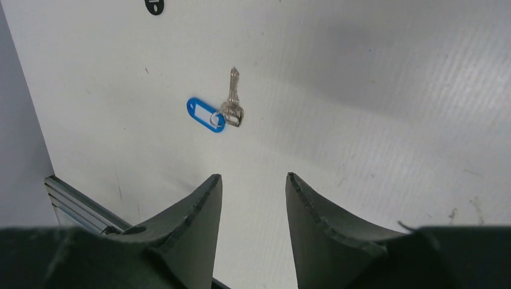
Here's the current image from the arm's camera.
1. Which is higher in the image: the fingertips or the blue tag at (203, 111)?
The blue tag at (203, 111).
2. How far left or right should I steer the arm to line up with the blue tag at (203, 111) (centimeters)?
5.1 cm left.
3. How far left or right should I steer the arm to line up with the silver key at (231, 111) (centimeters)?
2.2 cm left.
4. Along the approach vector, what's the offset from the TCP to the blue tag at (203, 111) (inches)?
4.4 in.
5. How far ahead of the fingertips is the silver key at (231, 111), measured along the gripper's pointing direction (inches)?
3.9 in.
